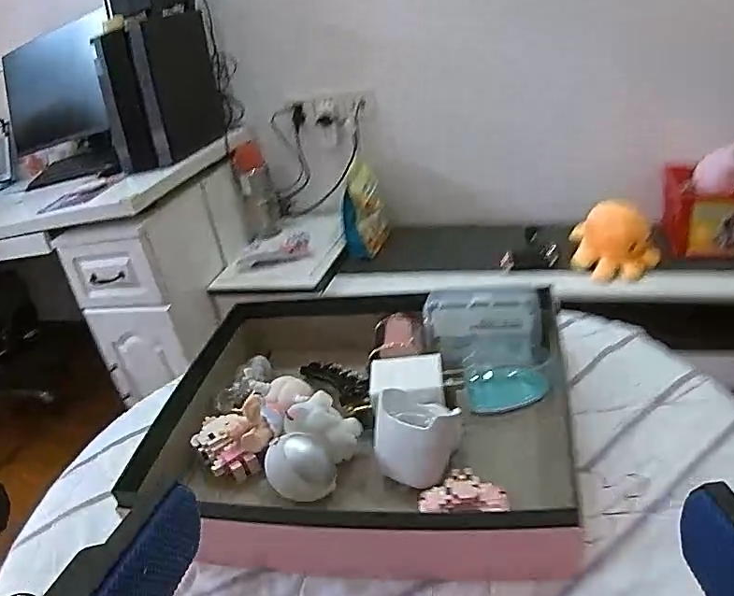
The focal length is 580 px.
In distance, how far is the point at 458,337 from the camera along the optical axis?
44.7cm

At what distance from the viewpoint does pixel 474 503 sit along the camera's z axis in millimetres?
312

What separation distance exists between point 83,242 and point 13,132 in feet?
2.639

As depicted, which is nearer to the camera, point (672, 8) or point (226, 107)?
point (672, 8)

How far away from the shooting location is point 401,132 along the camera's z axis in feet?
4.786

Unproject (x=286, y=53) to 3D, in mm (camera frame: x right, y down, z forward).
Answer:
(-227, -652, 1439)

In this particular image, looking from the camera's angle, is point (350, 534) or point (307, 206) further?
point (307, 206)

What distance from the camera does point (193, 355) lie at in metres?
1.344

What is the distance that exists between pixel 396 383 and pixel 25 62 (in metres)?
1.763

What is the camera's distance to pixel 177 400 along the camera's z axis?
41.4 centimetres

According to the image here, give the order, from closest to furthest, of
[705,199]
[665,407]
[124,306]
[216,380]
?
[665,407] → [216,380] → [705,199] → [124,306]

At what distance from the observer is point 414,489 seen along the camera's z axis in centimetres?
35.9

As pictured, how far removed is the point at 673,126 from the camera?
1239 millimetres

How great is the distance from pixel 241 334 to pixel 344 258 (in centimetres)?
94.7

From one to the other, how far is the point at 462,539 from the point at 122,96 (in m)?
1.309

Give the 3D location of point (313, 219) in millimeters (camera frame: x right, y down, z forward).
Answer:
(-150, -220, 1596)

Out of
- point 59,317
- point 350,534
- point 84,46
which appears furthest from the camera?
point 59,317

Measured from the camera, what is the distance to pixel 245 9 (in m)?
1.403

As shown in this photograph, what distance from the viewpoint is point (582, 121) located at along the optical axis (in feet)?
4.292

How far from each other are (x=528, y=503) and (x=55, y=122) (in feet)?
5.810

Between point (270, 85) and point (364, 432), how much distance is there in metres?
1.301

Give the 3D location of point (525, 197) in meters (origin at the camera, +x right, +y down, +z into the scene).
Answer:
(0.408, -0.264, 1.442)

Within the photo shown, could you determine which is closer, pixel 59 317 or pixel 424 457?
pixel 424 457
